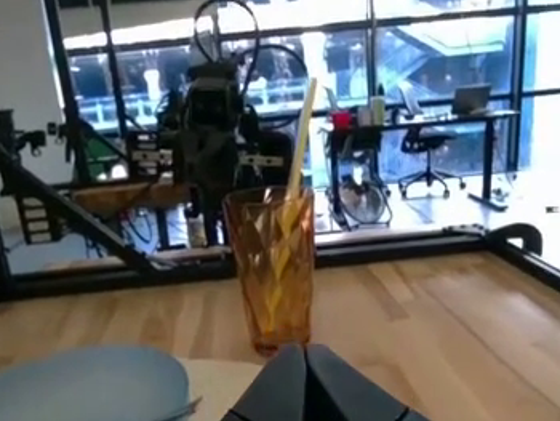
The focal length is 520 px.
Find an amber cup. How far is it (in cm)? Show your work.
Pixel: (271, 216)
Edge pixels: (237, 272), (313, 270)
Size in the image = √((313 - 237)² + (272 - 270)²) = 76 px
Real size ≈ 7.2 cm
Depth = focal length × real size / size in the image = 520 × 7.2 / 76 = 49.3 cm
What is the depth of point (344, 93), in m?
4.51
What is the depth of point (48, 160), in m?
2.05
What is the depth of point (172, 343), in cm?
57.4
